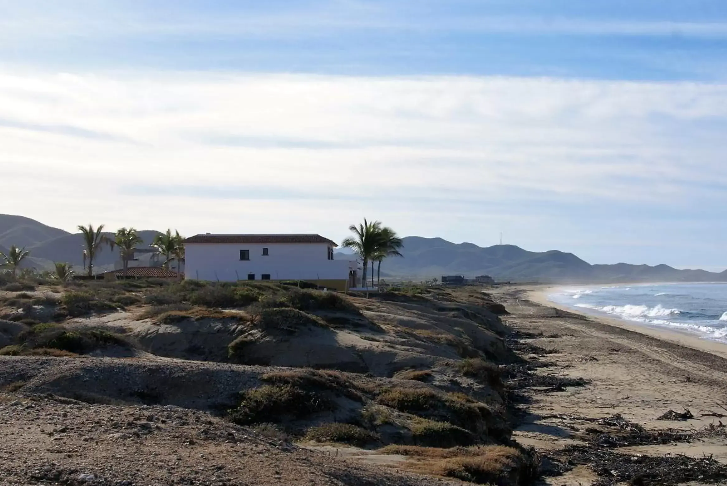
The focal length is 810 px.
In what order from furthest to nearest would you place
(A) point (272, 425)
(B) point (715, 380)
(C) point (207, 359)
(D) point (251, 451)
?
(B) point (715, 380) → (C) point (207, 359) → (A) point (272, 425) → (D) point (251, 451)

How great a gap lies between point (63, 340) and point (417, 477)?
11.4 m

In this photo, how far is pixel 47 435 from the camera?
836 centimetres

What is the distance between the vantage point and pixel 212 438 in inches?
340

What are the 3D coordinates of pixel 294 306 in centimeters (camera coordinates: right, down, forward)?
(-214, 198, 2538)

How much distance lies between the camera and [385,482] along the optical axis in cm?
812

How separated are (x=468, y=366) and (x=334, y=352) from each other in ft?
10.7

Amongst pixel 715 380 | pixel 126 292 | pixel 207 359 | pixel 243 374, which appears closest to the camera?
pixel 243 374

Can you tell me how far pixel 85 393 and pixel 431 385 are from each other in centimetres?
713

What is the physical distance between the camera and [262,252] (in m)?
49.9

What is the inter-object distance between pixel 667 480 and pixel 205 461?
8.49 m

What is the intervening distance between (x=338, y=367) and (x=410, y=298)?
95.4 ft

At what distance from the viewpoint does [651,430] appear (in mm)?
17267

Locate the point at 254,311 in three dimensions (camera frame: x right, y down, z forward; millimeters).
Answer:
(-2950, 1849, 22117)

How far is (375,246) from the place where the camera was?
189 feet

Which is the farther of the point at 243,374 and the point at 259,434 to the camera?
the point at 243,374

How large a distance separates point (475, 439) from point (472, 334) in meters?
19.7

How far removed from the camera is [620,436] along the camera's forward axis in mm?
16401

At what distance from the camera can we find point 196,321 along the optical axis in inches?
854

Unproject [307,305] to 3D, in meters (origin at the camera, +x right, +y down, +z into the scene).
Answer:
(-1.79, 2.01, 25.96)

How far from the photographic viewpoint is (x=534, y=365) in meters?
29.5

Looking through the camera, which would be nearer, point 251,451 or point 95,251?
point 251,451

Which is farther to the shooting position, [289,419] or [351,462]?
[289,419]
